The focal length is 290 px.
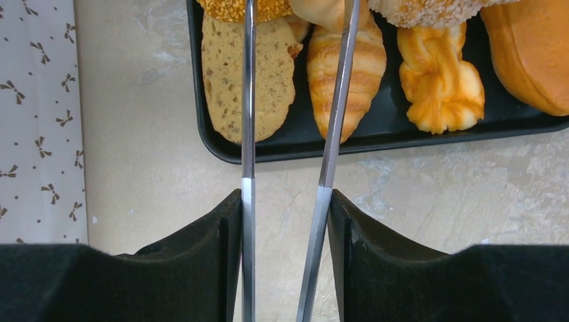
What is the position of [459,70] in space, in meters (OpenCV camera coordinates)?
(0.146, -0.081, 0.248)

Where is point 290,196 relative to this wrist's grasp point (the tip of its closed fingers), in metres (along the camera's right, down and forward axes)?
(0.003, 0.014, 0.126)

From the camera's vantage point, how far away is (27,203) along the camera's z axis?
223mm

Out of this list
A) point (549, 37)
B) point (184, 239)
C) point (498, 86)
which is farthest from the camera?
point (498, 86)

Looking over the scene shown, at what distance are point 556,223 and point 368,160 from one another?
18.5cm

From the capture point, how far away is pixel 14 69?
0.217m

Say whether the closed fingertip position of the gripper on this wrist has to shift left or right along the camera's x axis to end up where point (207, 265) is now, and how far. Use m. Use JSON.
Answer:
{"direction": "left", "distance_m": 0.020}

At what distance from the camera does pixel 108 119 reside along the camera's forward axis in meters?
0.279

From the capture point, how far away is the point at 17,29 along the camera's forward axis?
0.725 feet

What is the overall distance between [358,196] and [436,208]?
2.92 inches

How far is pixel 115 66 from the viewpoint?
279 millimetres

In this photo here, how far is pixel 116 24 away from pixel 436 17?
28.7 cm

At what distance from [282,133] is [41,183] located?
20.6cm

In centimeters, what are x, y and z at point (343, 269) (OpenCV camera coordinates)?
(1.9, 3.7, 10.1)

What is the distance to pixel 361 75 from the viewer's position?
23.3 centimetres

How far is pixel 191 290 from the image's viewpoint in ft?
0.210

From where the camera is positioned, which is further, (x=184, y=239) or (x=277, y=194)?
(x=277, y=194)

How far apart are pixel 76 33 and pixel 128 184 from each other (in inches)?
6.17

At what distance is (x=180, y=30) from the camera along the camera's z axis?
27.8 centimetres

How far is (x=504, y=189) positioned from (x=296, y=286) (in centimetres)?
21.7

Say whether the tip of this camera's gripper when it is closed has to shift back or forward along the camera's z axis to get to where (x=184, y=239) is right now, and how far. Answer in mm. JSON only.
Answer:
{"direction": "back", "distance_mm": 66}

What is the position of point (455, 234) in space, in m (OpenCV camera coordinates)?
(0.156, 0.065, 0.270)

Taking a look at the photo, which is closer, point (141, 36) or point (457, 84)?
point (457, 84)

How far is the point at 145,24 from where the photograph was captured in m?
0.278

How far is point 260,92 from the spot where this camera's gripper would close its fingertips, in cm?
12.0

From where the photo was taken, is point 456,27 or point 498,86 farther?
point 498,86

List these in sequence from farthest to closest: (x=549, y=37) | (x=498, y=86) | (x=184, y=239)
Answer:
(x=498, y=86)
(x=549, y=37)
(x=184, y=239)
